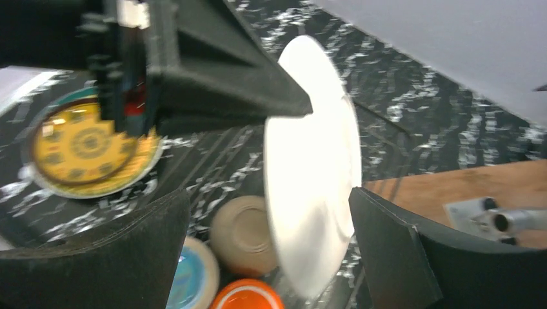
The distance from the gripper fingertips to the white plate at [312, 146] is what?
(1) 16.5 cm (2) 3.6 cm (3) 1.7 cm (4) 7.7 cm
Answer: (2) 3.6 cm
